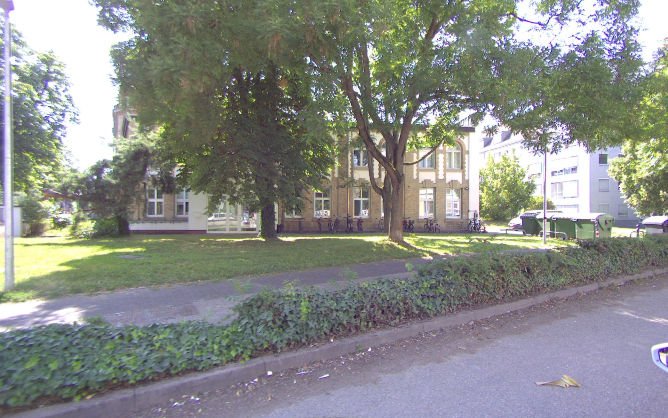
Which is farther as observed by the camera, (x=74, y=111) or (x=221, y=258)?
(x=74, y=111)

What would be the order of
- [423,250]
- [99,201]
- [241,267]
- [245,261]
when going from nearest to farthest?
1. [241,267]
2. [245,261]
3. [423,250]
4. [99,201]

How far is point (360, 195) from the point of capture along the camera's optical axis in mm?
29286

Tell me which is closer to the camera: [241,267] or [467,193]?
[241,267]

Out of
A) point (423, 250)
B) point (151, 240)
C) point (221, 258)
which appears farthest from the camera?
point (151, 240)

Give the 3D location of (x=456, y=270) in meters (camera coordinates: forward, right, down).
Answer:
(4.93, 1.73, 0.81)

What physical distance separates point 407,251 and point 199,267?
229 inches

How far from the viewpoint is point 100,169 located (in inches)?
698

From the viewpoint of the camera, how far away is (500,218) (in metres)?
39.4

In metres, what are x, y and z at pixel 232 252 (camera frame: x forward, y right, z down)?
(10.17, -3.07, 1.16)

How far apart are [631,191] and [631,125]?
26243mm

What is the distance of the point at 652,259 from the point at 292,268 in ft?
31.0

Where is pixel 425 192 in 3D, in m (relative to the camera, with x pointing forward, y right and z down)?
(26.54, 6.90, -1.43)

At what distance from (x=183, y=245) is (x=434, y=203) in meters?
18.6

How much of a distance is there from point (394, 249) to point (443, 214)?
1646 centimetres

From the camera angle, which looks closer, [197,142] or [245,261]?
[245,261]

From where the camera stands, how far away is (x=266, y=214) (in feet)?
56.5

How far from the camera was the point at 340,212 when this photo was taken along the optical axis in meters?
25.1

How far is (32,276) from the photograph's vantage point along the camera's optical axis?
6640 millimetres

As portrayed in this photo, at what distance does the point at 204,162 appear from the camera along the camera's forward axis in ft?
36.3

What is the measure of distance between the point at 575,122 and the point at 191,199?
2107 centimetres

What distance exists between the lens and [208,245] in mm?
12393

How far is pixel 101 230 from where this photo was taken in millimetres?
18142
